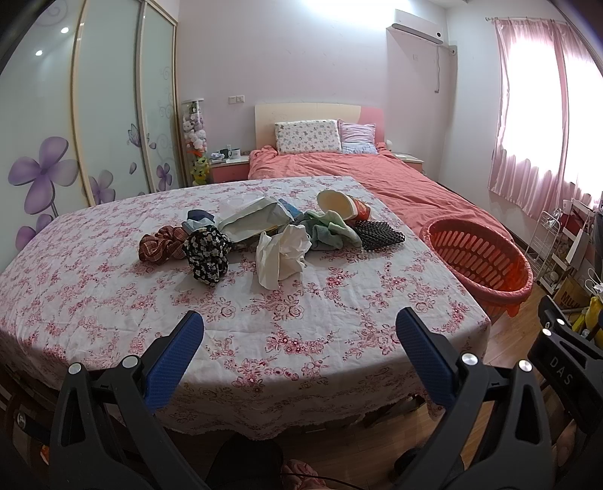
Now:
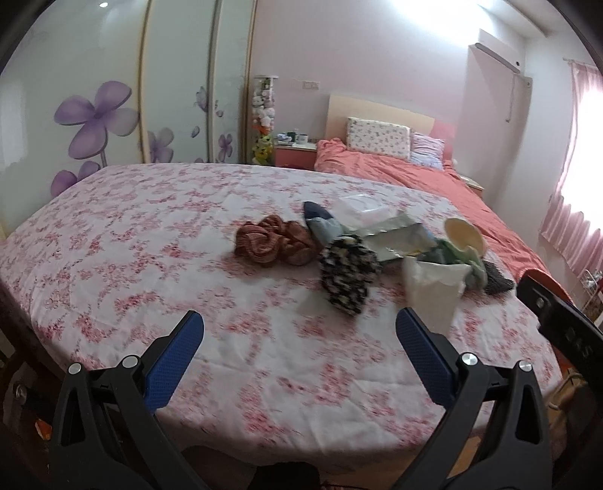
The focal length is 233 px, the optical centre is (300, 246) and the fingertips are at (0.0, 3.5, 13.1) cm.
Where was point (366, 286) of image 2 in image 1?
[218, 261]
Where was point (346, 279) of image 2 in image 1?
[198, 257]
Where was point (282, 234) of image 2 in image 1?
[168, 238]
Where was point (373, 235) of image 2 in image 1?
[233, 222]
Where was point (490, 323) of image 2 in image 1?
[364, 275]
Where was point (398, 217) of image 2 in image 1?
[257, 203]
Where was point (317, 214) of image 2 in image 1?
[193, 217]
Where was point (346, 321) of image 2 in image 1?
[208, 290]
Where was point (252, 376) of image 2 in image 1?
[139, 332]
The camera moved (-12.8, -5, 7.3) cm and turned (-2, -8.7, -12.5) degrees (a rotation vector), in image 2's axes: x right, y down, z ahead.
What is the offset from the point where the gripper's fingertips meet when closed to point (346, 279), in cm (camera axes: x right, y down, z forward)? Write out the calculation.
Same point in image 1: (198, 257)
Lens distortion: too large to triangulate
Depth ≈ 21.7 cm
Right of the camera = (x - centre x) × depth / focal length = (346 - 300) × 21.7 / 233 = 4.3 cm
Down from the camera = (y - centre y) × depth / focal length = (279 - 246) × 21.7 / 233 = 3.1 cm
Offset = (right, down, depth) - fingertips = (4.3, 3.1, 21.7) - (0.0, 3.5, 13.1) = (4.3, -0.4, 8.6) cm
Would the fingertips close on that exact spot? no
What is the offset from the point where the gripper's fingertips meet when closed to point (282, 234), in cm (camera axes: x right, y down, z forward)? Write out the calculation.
Same point in image 1: (168, 238)
Lens distortion: too large to triangulate
Depth ≈ 29.3 cm
Right of the camera = (x - centre x) × depth / focal length = (282 - 300) × 29.3 / 233 = -2.3 cm
Down from the camera = (y - centre y) × depth / focal length = (234 - 246) × 29.3 / 233 = -1.5 cm
Offset = (right, down, depth) - fingertips = (-2.3, -1.5, 29.3) - (0.0, 3.5, 13.1) = (-2.3, -5.0, 16.2) cm
Would the fingertips close on that exact spot? no
